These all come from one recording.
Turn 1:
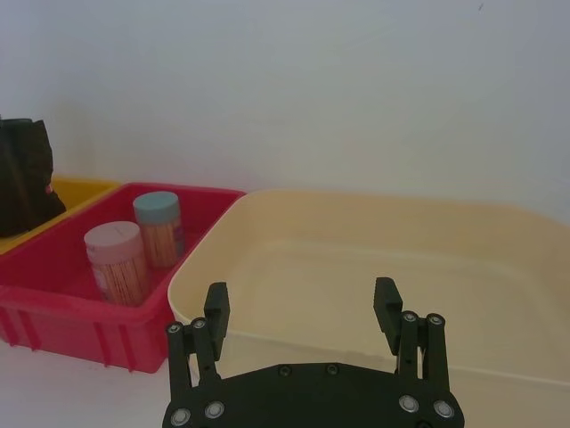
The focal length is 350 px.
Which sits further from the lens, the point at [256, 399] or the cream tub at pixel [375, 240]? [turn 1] The cream tub at pixel [375, 240].
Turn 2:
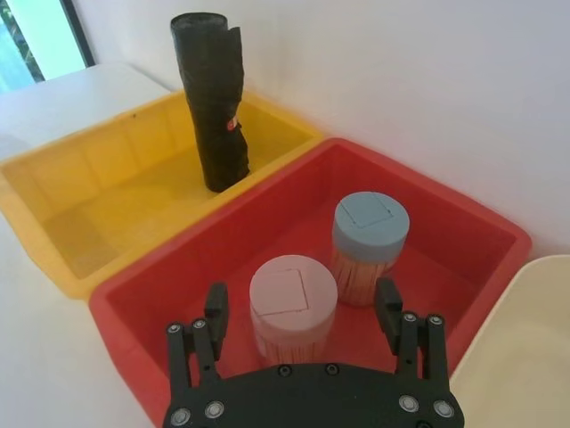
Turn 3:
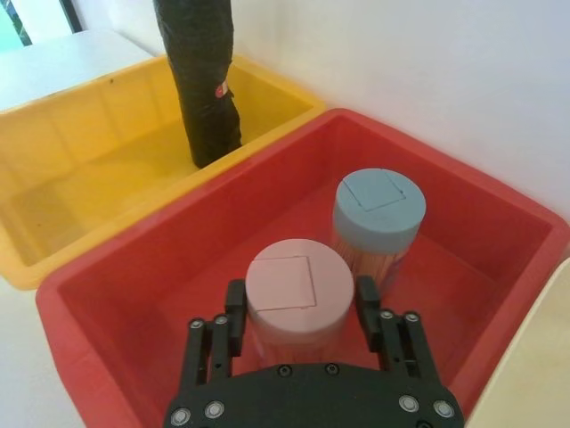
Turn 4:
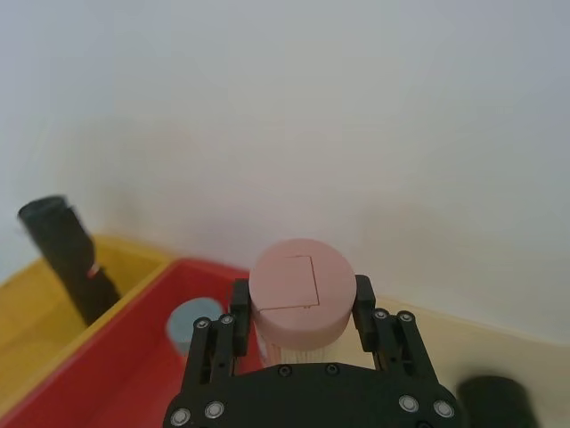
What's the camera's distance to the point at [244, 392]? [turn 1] 0.105 meters.
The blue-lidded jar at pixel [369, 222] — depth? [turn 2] 0.232 meters.
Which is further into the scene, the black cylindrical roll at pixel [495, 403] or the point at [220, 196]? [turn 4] The point at [220, 196].
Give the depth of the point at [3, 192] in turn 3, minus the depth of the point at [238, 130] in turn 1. -0.145 meters.
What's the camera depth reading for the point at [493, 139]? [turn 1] 0.383 meters.
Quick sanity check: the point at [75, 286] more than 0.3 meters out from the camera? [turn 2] No.
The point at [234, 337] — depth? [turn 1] 0.187 meters.
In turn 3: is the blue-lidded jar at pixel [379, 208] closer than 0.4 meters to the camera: Yes.
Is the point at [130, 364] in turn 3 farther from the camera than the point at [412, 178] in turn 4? No.
